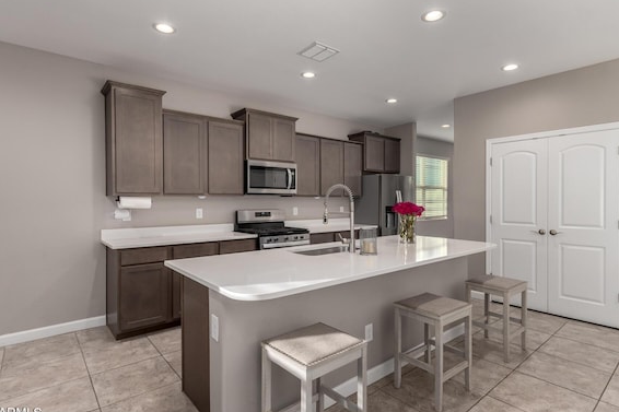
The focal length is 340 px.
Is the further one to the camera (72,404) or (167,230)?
(167,230)

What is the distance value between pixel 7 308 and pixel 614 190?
19.2ft

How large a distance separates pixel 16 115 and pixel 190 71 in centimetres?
160

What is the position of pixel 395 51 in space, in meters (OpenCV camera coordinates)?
(0.80, -1.44, 3.10)

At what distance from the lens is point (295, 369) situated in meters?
1.50

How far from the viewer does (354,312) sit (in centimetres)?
228

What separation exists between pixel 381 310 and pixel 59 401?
2196mm

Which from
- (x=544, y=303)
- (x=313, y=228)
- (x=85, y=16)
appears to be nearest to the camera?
(x=85, y=16)

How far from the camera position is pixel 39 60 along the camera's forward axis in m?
3.12

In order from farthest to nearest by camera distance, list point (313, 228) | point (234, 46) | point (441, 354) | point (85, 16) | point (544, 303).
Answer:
1. point (313, 228)
2. point (544, 303)
3. point (234, 46)
4. point (85, 16)
5. point (441, 354)

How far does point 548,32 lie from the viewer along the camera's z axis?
273 centimetres

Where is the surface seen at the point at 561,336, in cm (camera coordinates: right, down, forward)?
(240, 124, 318)

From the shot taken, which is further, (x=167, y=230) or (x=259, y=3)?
(x=167, y=230)

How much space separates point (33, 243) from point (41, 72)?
1.59 metres

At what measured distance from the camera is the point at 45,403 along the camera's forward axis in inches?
85.5

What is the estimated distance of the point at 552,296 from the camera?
3.75m

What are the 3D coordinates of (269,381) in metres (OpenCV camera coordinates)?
(-0.20, 0.87, 1.67)

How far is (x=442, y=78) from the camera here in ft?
12.4

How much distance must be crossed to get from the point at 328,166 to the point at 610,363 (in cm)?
379

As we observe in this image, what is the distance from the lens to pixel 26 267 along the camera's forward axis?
3113mm

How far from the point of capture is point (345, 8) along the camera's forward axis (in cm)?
240

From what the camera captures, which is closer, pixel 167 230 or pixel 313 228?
pixel 167 230

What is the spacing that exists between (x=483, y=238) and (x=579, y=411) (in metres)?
2.50
